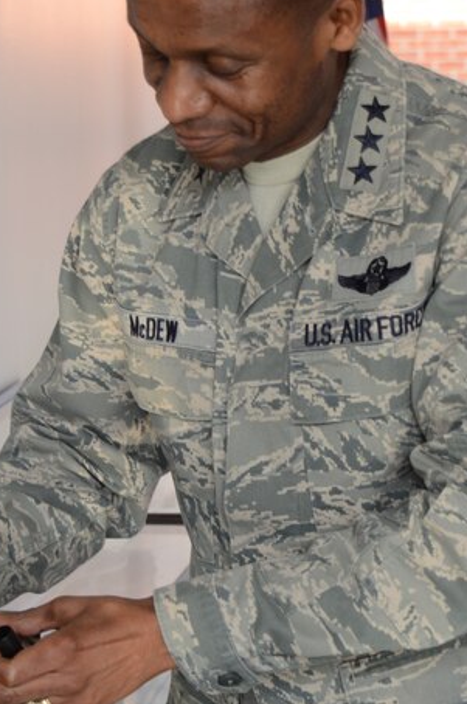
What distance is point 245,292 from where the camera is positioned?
1.57 metres

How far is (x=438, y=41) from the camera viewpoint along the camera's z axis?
30.3 ft

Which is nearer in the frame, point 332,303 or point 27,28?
point 332,303

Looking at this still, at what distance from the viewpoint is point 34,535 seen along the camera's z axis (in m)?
1.64

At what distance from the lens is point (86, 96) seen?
663 cm

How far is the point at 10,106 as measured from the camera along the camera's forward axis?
17.1ft

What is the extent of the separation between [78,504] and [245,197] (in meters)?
0.34

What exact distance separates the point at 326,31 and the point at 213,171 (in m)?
0.22

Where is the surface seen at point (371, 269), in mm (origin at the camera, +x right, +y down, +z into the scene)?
(117, -70, 1492)

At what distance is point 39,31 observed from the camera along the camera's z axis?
568 centimetres

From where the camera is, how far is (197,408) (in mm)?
1578

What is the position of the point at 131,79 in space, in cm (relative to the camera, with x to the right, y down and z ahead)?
(-46, -122, 787)

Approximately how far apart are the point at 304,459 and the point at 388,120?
0.31 metres

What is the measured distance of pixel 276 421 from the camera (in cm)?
154

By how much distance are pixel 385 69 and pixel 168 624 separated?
528 mm

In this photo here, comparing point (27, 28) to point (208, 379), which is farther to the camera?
point (27, 28)

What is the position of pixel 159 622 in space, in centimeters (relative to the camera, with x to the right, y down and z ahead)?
(-6, 22, 144)

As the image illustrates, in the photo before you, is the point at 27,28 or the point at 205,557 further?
the point at 27,28

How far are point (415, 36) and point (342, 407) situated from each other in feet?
26.2

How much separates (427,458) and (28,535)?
412 mm

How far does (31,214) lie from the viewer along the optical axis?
5.57 m
